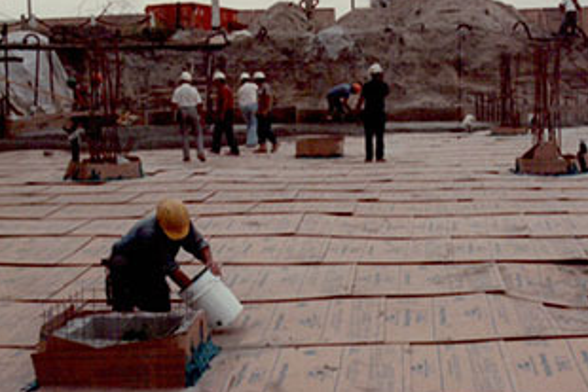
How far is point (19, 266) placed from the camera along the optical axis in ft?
23.6

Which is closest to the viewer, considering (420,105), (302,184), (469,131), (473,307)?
(473,307)

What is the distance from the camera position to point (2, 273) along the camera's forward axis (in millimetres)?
6968

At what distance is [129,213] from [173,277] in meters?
4.33

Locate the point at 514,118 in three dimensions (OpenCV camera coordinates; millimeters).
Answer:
(4400, -1548, 18907)

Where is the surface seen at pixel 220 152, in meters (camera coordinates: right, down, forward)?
(-1.20, -0.72, 15.70)

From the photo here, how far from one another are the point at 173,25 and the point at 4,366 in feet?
107

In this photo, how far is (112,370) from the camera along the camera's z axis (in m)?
4.41

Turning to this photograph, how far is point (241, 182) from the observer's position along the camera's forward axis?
1151 centimetres

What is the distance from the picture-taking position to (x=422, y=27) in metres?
31.7

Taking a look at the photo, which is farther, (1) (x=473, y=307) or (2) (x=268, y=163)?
(2) (x=268, y=163)

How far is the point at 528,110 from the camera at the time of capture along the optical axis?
80.1ft

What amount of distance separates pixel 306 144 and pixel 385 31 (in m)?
17.1

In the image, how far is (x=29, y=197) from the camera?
1065cm

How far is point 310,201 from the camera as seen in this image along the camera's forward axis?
977 centimetres

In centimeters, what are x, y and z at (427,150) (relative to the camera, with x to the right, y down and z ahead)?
(220, -75, 1560)

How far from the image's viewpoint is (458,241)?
7.55 meters

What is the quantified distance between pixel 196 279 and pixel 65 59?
25.4 m

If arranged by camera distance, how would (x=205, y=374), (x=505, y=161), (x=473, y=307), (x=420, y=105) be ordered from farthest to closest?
1. (x=420, y=105)
2. (x=505, y=161)
3. (x=473, y=307)
4. (x=205, y=374)

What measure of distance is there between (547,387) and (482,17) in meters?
29.5

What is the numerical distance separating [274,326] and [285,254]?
1862mm

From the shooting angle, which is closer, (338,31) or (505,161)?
(505,161)
